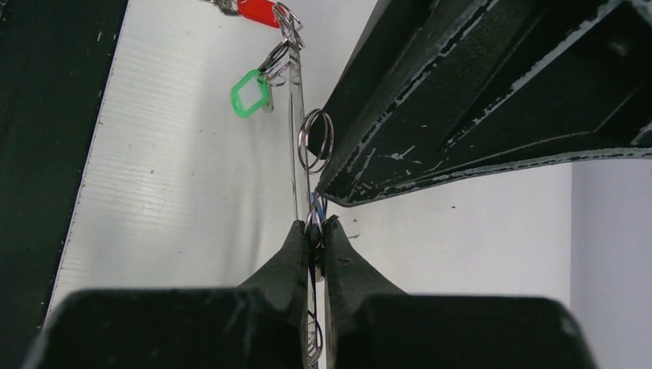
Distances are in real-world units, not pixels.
Operator: How long would a straight line from the spot at (130, 106) to the spot at (109, 29) be? Roughly is fine. Spell it out.
Robot: six centimetres
Operator: quick check: the spot at (104, 180) or the spot at (602, 155) closer to cam?
Robot: the spot at (602, 155)
Operator: Estimate the distance that separates the spot at (104, 180) and the spot at (207, 7). Roughly is fine. Spell it out.
Robot: sixteen centimetres
Operator: How far from the camera would you say the spot at (207, 41) is? Roughly is fine. Spell it out.
Robot: twenty-eight centimetres
Operator: Between the spot at (367, 49) and the spot at (130, 106), which is further from where the shot was taken?
Robot: the spot at (130, 106)
Operator: Please report how much more distance separates the camera from the spot at (207, 7) than from the spot at (109, 29). Roughly is fine. Spell it out.
Robot: four centimetres
